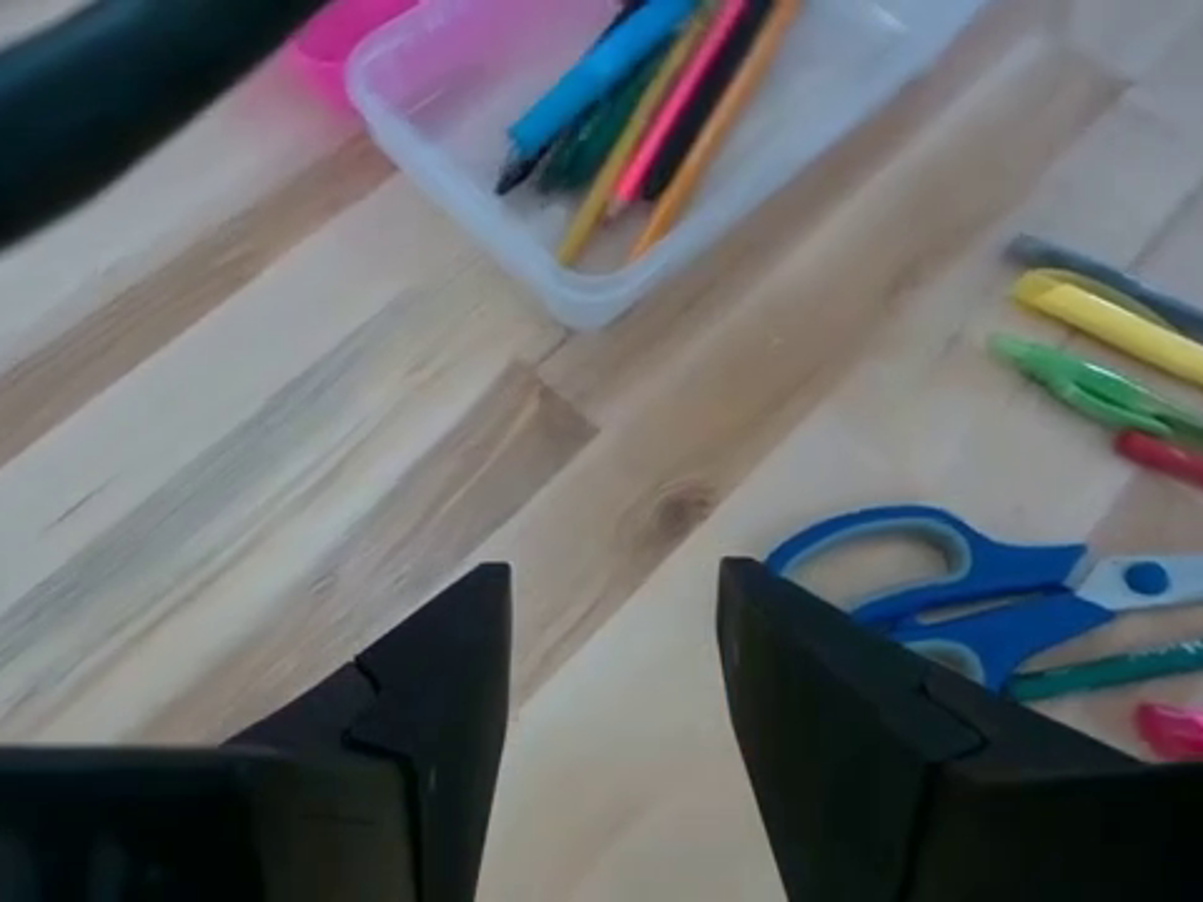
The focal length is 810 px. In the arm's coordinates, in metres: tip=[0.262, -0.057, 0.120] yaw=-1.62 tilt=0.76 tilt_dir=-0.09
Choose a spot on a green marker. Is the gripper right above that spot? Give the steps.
Green marker: at (1194, 655)
Where the gripper would land: (567, 713)
Gap right in the picture ≈ 0.179 m
Gap up in the picture ≈ 0.014 m
Picture right, in the arm's axes = (cos(yaw), sin(yaw)) = (cos(-1.62), sin(-1.62)) = (-0.049, -0.999)
Picture up, in the arm's axes = (-sin(yaw), cos(yaw)) = (0.999, -0.049)
Move = gap right × picture right + gap up × picture up = 0.179 × (-0.049, -0.999) + 0.014 × (0.999, -0.049) = (0.005, -0.180) m
Goal = tip + move = (0.262, -0.057) + (0.005, -0.180) = (0.267, -0.237) m
Length of the move = √(0.005² + (-0.180)²) = 0.180 m
Lined up (within 0.02 m)? 0.180 ≥ 0.02, so no
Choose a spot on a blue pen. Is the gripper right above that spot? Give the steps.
Blue pen: at (580, 96)
Where the gripper would land: (567, 713)
Gap right in the picture ≈ 0.007 m
Gap up in the picture ≈ 0.214 m
Picture right, in the arm's axes = (cos(yaw), sin(yaw)) = (cos(-1.62), sin(-1.62)) = (-0.049, -0.999)
Picture up, in the arm's axes = (-sin(yaw), cos(yaw)) = (0.999, -0.049)
Move = gap right × picture right + gap up × picture up = 0.007 × (-0.049, -0.999) + 0.214 × (0.999, -0.049) = (0.213, -0.017) m
Goal = tip + move = (0.262, -0.057) + (0.213, -0.017) = (0.475, -0.074) m
Length of the move = √(0.213² + (-0.017)²) = 0.214 m
Lined up (within 0.02 m)? 0.214 ≥ 0.02, so no
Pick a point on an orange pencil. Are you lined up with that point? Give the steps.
Orange pencil: at (748, 78)
Where the gripper would land: (567, 713)
Gap right in the picture ≈ 0.073 m
Gap up in the picture ≈ 0.237 m
Picture right, in the arm's axes = (cos(yaw), sin(yaw)) = (cos(-1.62), sin(-1.62)) = (-0.049, -0.999)
Picture up, in the arm's axes = (-sin(yaw), cos(yaw)) = (0.999, -0.049)
Move = gap right × picture right + gap up × picture up = 0.073 × (-0.049, -0.999) + 0.237 × (0.999, -0.049) = (0.233, -0.085) m
Goal = tip + move = (0.262, -0.057) + (0.233, -0.085) = (0.495, -0.142) m
Length of the move = √(0.233² + (-0.085)²) = 0.248 m
Lined up (within 0.02 m)? 0.248 ≥ 0.02, so no
